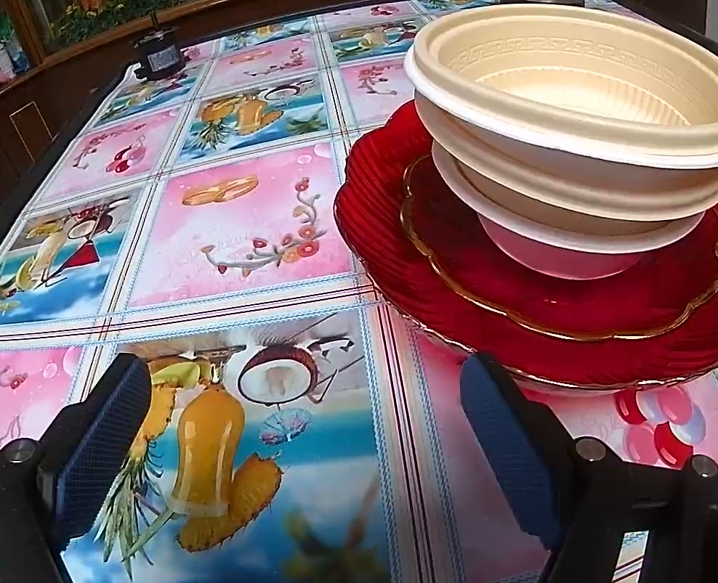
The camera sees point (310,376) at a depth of 185mm.
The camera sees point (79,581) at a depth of 123mm.
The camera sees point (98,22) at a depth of 1039mm.
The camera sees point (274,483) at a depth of 154mm.
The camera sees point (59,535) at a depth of 56mm.
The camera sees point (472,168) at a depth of 144mm.
